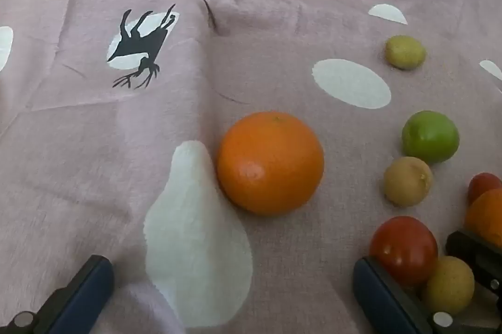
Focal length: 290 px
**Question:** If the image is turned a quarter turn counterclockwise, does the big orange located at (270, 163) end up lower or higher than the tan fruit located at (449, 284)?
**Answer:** lower

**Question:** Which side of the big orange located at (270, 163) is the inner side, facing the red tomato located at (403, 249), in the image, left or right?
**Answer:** right

